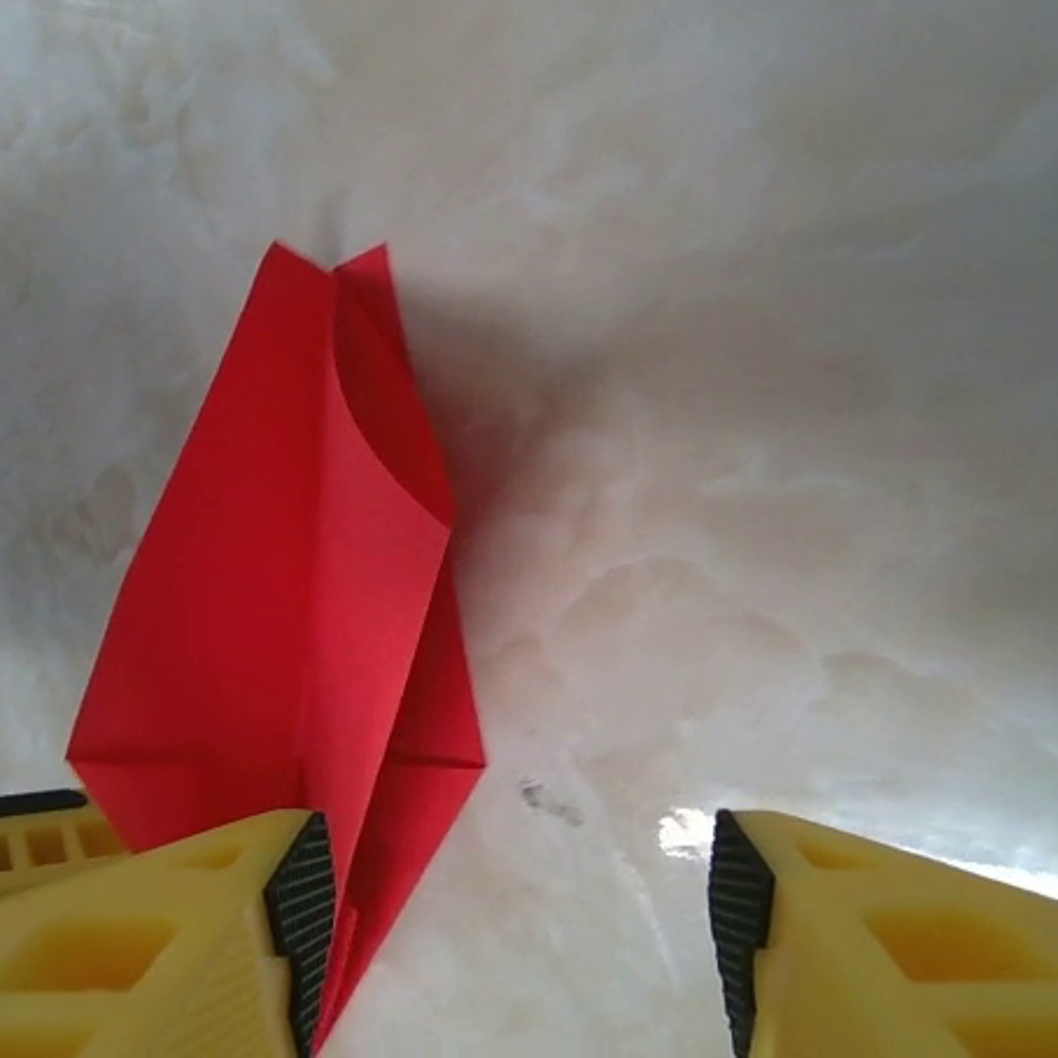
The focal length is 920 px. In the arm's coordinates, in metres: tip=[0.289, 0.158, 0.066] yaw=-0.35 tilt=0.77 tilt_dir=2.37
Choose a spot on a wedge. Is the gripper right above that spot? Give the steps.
Wedge: at (297, 616)
Spot straight below the gripper: (772, 702)
Error right in the image ≈ -0.096 m
Error up in the image ≈ -0.002 m
Image right, in the arm's axes = (cos(yaw), sin(yaw)) = (cos(-0.35), sin(-0.35)) = (0.939, -0.343)
Image up, in the arm's axes = (-sin(yaw), cos(yaw)) = (0.343, 0.939)
Move = error right · image right + error up · image up = -0.096 · (0.939, -0.343) + (-0.002) · (0.343, 0.939) = (-0.091, 0.031) m
Goal = tip + move = (0.289, 0.158) + (-0.091, 0.031) = (0.198, 0.189) m
Distance to move = √((-0.091)² + 0.031²) = 0.096 m
Lined up (within 0.02 m)? 0.096 ≥ 0.02, so no
